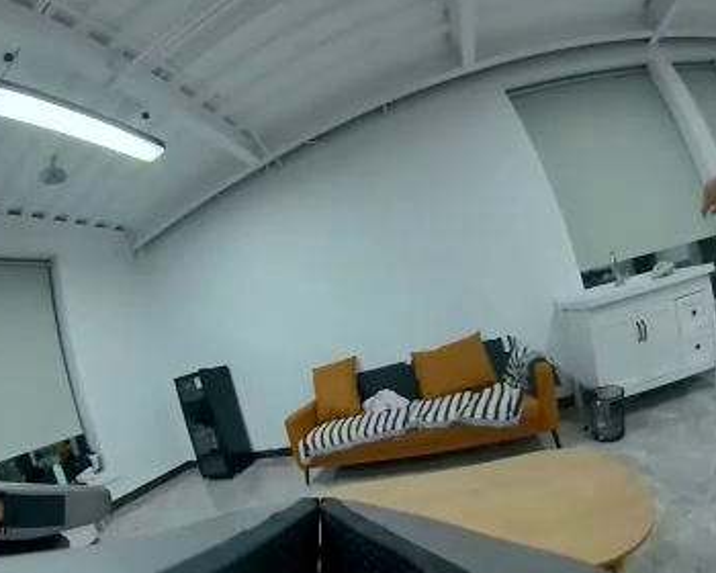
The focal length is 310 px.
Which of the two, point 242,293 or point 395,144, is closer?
point 395,144

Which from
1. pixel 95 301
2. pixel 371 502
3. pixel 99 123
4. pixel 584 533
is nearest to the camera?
pixel 584 533

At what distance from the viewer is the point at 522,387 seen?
66.04 inches

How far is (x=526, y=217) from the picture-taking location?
2.237m

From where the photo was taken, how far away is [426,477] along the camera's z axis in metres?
0.865

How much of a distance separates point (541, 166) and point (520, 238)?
597 millimetres

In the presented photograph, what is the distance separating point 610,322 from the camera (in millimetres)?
1618

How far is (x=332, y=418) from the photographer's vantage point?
2118 millimetres

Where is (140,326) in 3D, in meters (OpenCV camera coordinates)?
(-2.343, 0.350, 2.861)

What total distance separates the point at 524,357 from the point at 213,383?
97.62 inches

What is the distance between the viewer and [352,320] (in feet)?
8.199

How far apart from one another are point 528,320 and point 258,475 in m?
2.534

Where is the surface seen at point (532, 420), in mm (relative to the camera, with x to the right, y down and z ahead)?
(979, 690, 1495)

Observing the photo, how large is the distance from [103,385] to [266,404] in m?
1.627

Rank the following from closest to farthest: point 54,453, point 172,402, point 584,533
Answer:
point 584,533
point 54,453
point 172,402

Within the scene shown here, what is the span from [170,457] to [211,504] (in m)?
1.221

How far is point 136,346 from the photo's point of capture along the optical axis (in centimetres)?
273.2

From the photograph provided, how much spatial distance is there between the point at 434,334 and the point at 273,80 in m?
2.209

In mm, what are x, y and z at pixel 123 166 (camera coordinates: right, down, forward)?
(-1916, -1103, 2193)

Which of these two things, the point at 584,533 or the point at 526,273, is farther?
the point at 526,273

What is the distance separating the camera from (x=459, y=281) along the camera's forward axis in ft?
7.617

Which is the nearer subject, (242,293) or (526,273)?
(526,273)

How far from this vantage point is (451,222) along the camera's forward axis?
237.1cm
